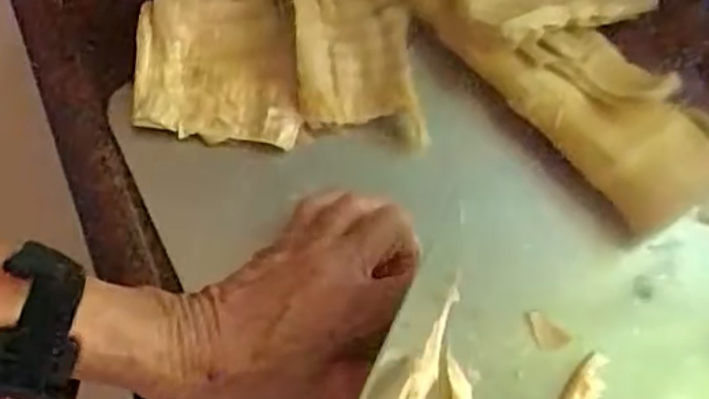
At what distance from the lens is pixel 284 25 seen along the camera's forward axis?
0.454 metres

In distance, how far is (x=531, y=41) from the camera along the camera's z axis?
1.491 feet

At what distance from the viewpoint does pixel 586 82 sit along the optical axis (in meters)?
0.465

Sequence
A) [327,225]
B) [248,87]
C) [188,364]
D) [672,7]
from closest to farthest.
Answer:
[188,364] → [327,225] → [248,87] → [672,7]

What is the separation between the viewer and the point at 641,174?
1.502 feet

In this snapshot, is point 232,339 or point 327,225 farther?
point 327,225

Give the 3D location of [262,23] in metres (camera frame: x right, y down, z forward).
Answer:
(-0.053, -0.101, 0.457)

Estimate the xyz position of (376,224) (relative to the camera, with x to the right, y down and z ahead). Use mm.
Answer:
(10, 11, 395)

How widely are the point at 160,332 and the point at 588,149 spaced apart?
25.7 centimetres

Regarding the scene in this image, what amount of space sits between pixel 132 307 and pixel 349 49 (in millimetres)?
199

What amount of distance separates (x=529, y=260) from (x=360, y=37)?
15.7cm

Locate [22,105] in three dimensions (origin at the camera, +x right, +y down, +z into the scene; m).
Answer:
(-0.841, -0.237, 1.974)

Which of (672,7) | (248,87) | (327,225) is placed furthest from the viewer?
(672,7)

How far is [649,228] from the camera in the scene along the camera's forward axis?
45.9cm

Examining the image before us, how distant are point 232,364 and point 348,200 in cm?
10.6

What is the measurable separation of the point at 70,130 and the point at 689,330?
1.134ft

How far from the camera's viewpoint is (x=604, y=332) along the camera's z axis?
1.417ft

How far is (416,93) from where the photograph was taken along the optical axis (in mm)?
458

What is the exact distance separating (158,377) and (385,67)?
0.217 m

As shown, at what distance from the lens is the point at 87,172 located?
42.6 centimetres

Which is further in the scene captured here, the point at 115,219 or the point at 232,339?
the point at 115,219

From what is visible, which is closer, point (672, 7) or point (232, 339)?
point (232, 339)

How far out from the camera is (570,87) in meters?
0.468
